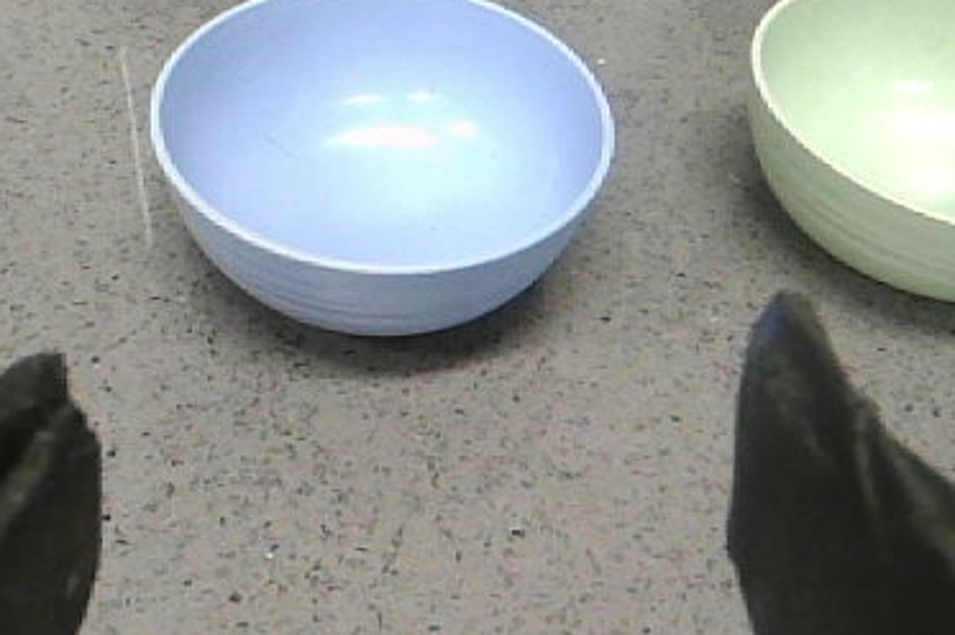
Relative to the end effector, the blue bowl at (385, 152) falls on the left.
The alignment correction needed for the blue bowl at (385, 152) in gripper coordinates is 15 millimetres to the left and 65 millimetres down.
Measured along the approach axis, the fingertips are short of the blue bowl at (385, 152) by 294 millimetres.
